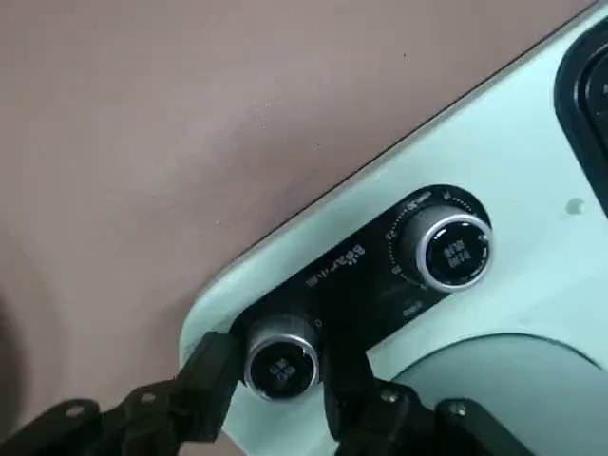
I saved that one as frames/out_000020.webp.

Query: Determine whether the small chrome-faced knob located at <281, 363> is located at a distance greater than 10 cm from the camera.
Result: yes
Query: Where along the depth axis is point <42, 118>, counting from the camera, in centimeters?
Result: ~19.2 cm
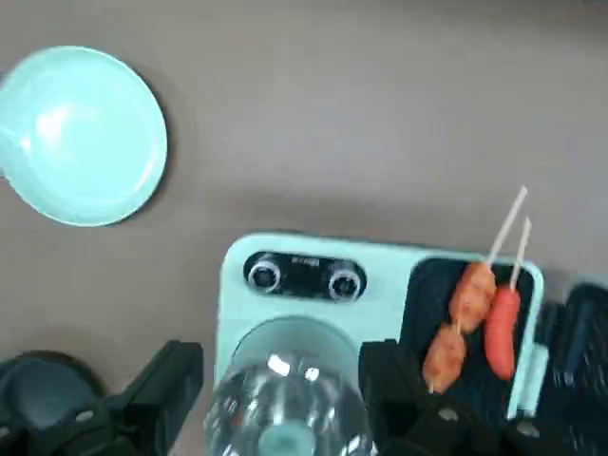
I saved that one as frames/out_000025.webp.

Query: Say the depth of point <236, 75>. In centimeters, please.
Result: ~42.1 cm
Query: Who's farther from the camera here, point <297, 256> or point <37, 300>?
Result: point <37, 300>
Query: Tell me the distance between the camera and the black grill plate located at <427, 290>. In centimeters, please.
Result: ~40.3 cm
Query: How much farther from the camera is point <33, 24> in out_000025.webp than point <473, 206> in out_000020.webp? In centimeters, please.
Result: 25.6 cm
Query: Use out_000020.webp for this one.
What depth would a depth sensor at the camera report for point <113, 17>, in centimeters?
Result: ~18.5 cm
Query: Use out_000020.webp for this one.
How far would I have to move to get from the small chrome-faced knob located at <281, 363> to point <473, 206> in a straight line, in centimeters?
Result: ~10.5 cm
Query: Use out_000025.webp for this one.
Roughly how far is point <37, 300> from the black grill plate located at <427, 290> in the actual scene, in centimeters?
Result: ~48.5 cm
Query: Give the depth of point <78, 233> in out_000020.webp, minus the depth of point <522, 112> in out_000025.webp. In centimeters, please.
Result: -21.4 cm
